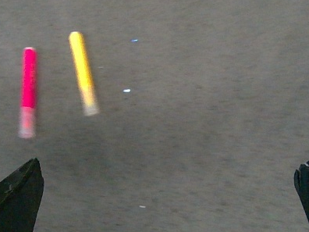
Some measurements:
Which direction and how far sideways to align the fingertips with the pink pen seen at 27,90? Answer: 14.9 cm left to line up with the pink pen seen at 27,90.
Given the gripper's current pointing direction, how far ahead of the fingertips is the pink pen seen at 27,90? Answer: The pink pen seen at 27,90: 26.9 cm.
